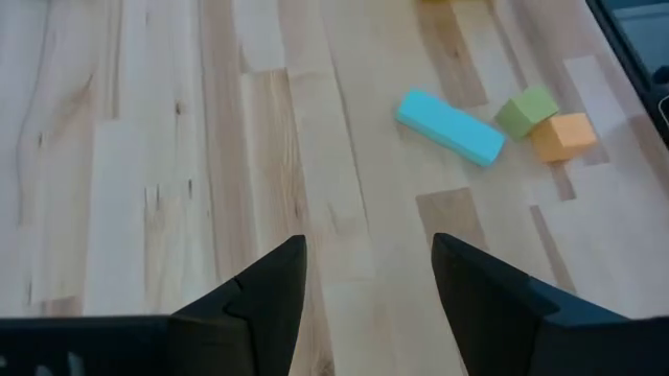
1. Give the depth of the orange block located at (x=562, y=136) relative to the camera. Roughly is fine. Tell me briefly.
About 266 millimetres.
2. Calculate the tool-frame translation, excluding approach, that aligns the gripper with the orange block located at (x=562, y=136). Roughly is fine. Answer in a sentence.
Move 168 millimetres to the right and 6 millimetres up.
